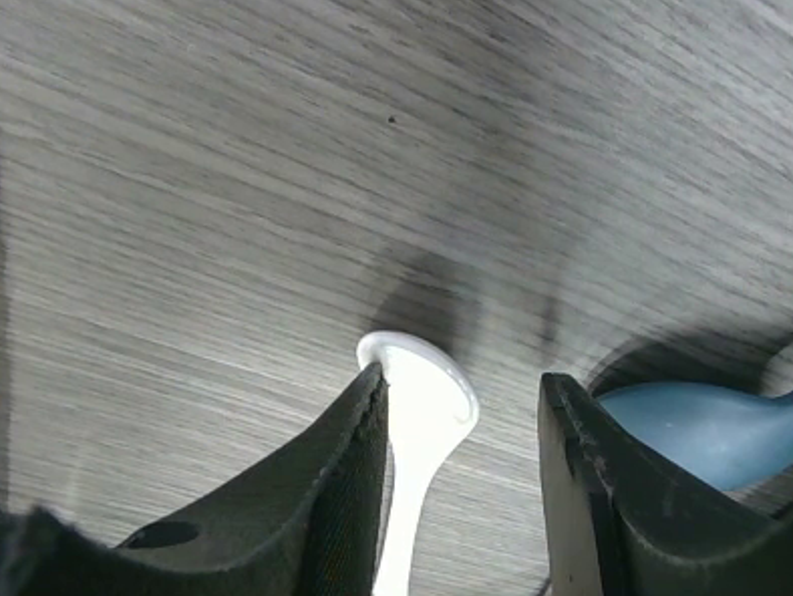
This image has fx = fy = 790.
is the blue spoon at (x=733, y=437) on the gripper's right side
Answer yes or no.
yes

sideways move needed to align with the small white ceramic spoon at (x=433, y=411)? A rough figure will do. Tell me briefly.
That's 7 mm left.

